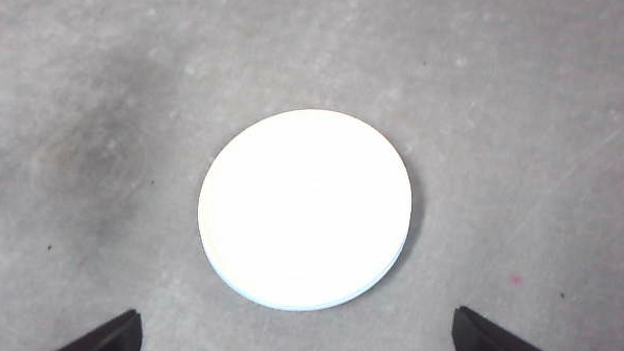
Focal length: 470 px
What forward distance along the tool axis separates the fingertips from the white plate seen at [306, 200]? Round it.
About 34 cm
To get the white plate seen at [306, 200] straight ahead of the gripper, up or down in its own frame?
Down
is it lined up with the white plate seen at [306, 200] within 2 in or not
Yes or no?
No
